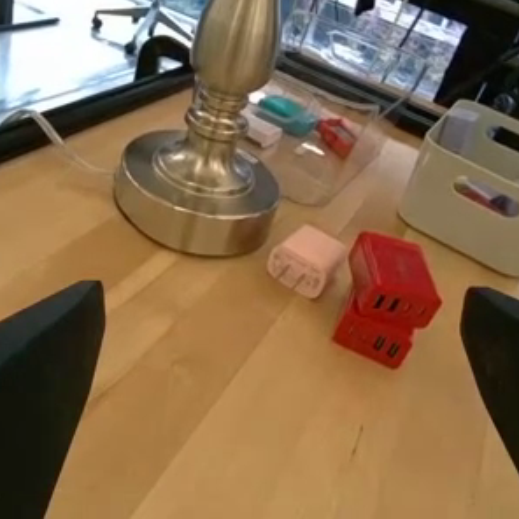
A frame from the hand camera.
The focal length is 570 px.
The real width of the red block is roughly 49 mm.
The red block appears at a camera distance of 343 mm.
